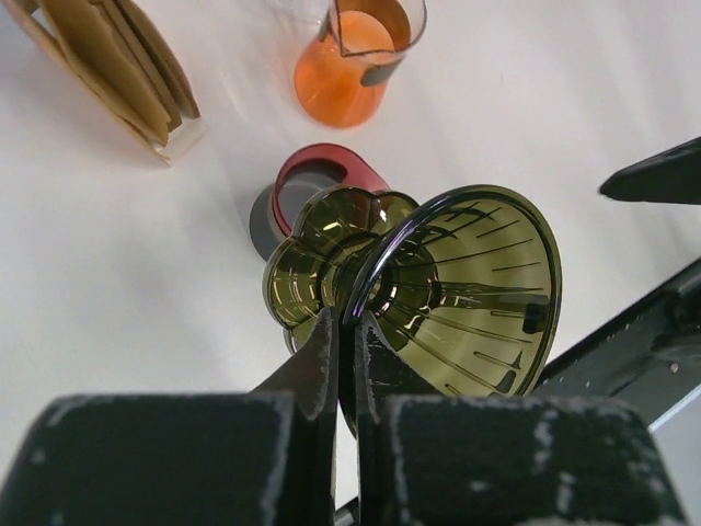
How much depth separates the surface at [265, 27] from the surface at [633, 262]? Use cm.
11.9
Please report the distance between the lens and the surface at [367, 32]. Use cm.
34.5
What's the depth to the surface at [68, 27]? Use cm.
28.1
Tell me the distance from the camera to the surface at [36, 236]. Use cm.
34.4
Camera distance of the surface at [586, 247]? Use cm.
51.2
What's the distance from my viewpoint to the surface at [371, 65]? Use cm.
32.6
